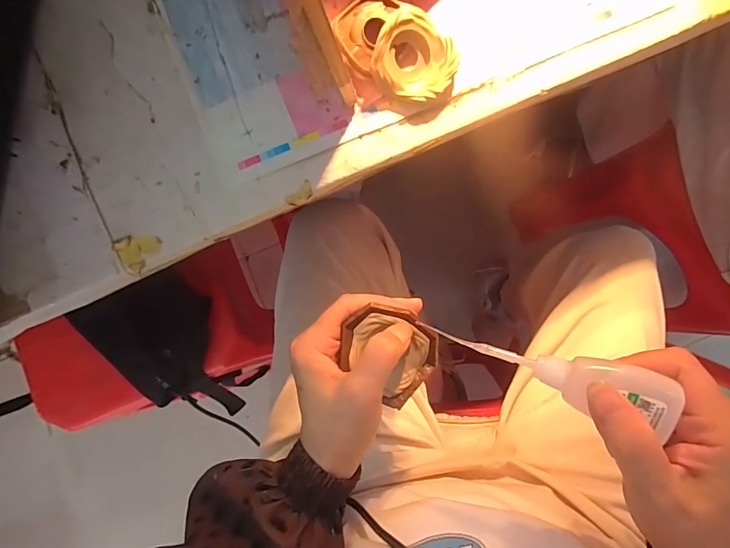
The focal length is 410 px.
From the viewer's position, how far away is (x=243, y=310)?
56.1 cm

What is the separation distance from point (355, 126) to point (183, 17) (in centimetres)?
13.4

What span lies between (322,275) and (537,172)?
2.120 ft

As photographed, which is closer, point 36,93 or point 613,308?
point 36,93

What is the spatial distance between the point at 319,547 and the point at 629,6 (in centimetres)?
38.0

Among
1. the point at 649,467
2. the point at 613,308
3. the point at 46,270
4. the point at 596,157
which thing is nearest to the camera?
the point at 649,467

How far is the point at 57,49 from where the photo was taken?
0.273 m

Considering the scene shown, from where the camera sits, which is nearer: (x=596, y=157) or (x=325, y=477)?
(x=325, y=477)

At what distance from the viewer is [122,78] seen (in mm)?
270

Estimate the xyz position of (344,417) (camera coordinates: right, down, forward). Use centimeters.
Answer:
(-1.1, 8.2, 23.6)

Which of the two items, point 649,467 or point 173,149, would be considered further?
point 173,149

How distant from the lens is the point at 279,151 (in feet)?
0.852

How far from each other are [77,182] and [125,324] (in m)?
0.248

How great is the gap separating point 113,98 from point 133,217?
0.259ft

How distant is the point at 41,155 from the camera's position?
0.268 meters

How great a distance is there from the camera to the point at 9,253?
0.270 metres

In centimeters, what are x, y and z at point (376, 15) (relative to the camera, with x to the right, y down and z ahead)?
(0.7, -15.8, 24.2)

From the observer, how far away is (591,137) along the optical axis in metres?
0.718

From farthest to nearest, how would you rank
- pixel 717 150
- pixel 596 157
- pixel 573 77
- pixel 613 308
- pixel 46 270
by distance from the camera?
pixel 596 157 > pixel 717 150 > pixel 613 308 > pixel 46 270 > pixel 573 77

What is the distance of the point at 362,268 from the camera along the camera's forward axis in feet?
1.395

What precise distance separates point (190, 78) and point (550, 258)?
423mm

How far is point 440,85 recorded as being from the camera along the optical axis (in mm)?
242

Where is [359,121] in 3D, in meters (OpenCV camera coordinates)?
(-0.003, -0.097, 0.255)
